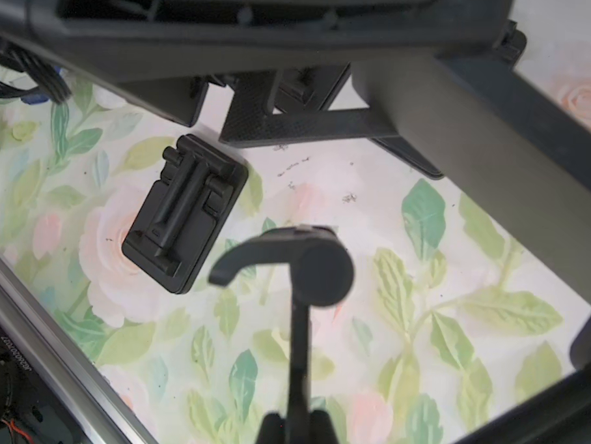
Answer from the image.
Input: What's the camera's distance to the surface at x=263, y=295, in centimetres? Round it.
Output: 35 cm from the camera.
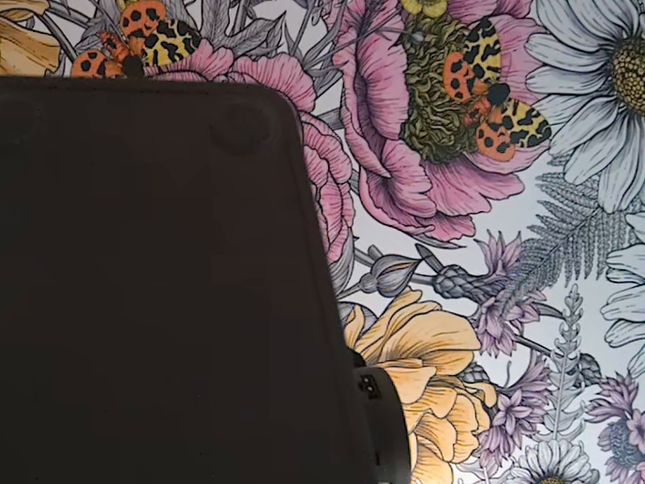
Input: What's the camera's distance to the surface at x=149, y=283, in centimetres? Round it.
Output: 9 cm from the camera.
